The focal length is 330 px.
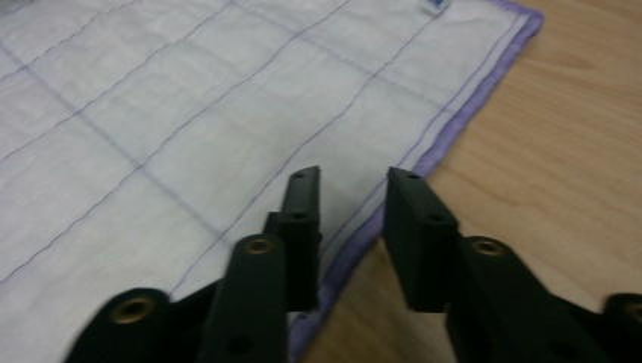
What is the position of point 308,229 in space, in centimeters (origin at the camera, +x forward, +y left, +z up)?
(7.1, 0.3, -1.0)

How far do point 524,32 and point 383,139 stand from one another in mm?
96

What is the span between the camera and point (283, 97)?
0.148 meters

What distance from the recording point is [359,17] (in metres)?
0.177

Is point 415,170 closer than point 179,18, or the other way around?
point 415,170

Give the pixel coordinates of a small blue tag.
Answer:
(433, 5)

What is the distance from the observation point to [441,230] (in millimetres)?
70

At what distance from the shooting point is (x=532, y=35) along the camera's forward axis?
16.4cm

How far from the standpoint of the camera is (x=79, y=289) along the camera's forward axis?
10.6 cm

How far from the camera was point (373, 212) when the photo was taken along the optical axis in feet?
0.392

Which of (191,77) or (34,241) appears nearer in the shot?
(34,241)

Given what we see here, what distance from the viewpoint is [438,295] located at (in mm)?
73

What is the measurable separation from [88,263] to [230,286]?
3.27 inches

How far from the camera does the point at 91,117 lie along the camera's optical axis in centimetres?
14.2

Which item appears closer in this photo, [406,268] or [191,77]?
[406,268]

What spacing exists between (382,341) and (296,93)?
106 millimetres

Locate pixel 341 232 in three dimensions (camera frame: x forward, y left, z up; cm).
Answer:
(11.6, -0.7, -1.8)

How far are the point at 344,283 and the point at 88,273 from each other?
0.085m
